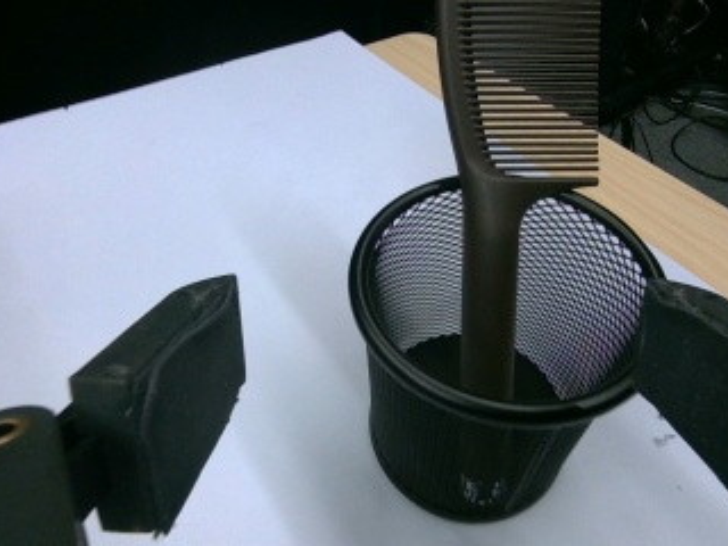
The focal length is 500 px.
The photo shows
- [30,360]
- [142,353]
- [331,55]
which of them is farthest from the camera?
[331,55]

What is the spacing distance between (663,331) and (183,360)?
79 mm

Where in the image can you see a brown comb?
[508, 171]

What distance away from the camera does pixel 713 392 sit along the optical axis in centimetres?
7.3

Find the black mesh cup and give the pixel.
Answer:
[428,447]

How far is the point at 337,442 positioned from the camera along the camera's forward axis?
0.688 feet

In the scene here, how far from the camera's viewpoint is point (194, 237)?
29.5 centimetres

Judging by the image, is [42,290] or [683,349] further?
[42,290]

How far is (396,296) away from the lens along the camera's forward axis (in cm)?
18.5

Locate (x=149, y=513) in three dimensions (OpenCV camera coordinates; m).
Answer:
(-0.028, 0.031, 0.067)

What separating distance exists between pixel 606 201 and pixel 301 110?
0.758 ft

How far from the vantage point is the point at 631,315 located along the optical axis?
0.149 metres

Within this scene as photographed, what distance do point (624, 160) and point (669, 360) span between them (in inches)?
12.73

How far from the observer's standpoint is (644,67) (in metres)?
1.428

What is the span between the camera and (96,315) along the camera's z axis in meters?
0.261

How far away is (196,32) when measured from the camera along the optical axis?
833mm

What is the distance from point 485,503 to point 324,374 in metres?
0.092

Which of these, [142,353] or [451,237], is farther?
[451,237]

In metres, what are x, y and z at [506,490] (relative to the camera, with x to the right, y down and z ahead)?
(0.048, 0.074, 0.164)
